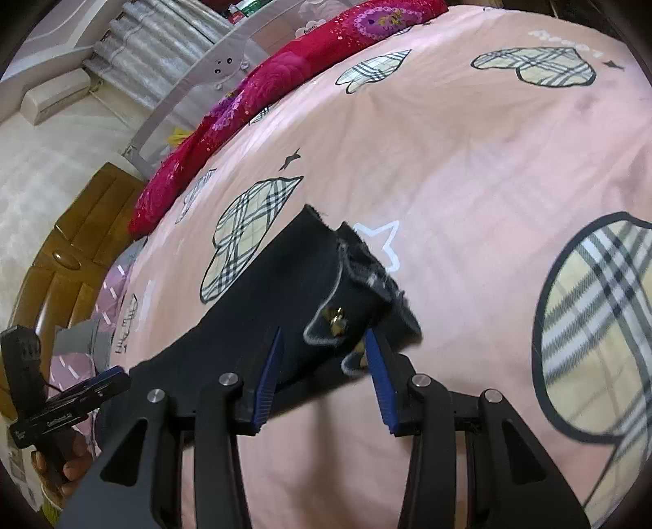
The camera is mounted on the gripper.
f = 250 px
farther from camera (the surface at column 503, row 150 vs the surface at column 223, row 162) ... the surface at column 223, row 162
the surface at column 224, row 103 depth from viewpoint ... 26.3 inches
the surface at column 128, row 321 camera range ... 21.3 inches
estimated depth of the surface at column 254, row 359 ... 3.6 inches
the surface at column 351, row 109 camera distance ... 12.8 inches
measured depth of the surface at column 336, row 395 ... 5.7 inches
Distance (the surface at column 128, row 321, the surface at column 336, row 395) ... 27.1 inches
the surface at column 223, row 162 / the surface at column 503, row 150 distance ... 25.1 inches
